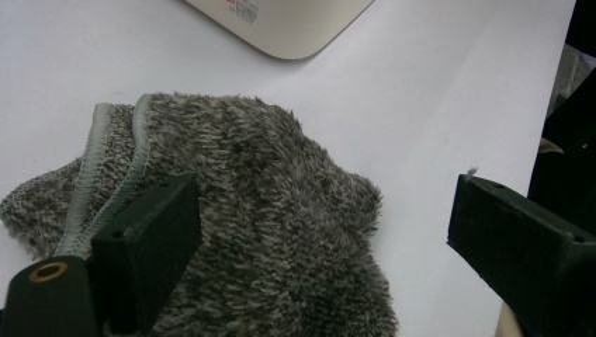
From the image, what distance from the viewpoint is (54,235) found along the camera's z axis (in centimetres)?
11.8

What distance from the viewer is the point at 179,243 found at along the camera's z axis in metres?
0.078

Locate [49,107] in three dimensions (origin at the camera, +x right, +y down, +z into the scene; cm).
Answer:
(-14.3, -3.5, 17.4)

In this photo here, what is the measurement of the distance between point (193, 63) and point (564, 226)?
0.682 feet

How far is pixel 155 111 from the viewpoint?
127mm

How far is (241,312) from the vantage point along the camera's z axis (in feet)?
0.323

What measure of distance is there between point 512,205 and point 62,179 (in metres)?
0.164

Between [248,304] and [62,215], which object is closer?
[248,304]

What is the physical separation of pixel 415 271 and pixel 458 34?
0.222 metres

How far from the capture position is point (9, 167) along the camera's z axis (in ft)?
0.510

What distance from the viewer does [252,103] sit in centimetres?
13.1

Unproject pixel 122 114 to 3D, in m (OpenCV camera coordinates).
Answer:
(-0.075, -0.023, 0.130)

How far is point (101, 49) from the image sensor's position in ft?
0.648

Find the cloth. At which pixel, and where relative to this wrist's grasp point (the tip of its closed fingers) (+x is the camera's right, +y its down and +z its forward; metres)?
[267, 232], offset (-0.020, 0.015, -0.008)

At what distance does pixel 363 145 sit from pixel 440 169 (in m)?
0.055

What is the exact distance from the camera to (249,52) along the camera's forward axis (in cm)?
21.9

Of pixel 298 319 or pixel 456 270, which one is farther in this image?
pixel 456 270

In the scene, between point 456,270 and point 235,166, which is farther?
point 456,270
